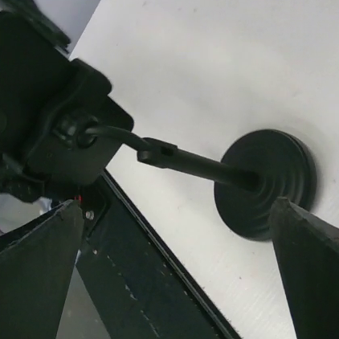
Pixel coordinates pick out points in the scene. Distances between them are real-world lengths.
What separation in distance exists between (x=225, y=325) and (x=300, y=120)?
0.22 metres

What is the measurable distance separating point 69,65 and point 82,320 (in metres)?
0.40

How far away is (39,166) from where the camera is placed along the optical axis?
0.22m

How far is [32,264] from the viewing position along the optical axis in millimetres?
99

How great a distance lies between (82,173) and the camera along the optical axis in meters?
0.24

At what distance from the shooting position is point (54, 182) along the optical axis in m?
0.24

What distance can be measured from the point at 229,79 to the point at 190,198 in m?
0.15

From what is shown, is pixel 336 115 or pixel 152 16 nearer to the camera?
pixel 336 115

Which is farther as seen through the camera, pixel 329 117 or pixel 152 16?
pixel 152 16

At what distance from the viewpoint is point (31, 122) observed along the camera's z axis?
0.22 metres

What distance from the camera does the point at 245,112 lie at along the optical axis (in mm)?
396

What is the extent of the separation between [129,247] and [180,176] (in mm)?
121

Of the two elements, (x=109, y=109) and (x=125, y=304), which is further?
(x=125, y=304)

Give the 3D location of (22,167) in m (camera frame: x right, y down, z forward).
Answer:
(-0.092, -0.001, 0.220)

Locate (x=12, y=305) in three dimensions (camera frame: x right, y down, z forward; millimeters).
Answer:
(-39, 34, 88)

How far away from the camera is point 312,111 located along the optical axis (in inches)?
13.40

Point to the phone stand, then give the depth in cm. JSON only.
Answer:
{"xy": [73, 138], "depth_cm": 22.0}

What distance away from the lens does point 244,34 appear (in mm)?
427
